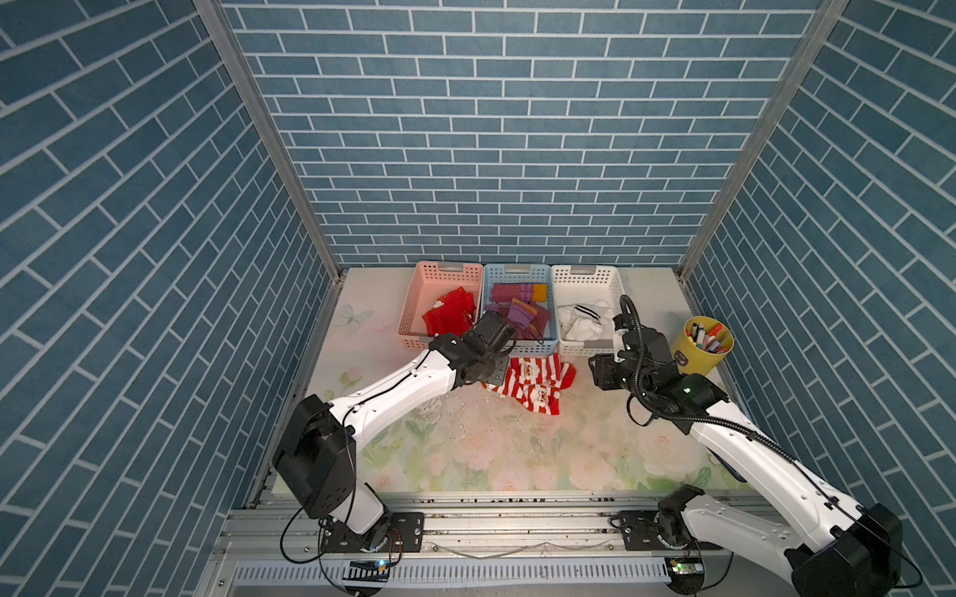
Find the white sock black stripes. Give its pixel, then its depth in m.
(586, 324), 1.005 m
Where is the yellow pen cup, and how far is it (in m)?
(706, 341), 0.924 m
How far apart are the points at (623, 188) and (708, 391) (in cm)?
66.4
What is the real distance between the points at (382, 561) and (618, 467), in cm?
53.7
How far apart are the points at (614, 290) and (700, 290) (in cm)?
30.4
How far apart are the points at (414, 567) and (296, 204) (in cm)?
94.6
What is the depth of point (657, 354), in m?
0.588
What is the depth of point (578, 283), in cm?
117.6
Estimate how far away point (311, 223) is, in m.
1.089
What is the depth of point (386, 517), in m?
0.663
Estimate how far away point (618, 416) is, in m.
0.919
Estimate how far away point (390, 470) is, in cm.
83.7
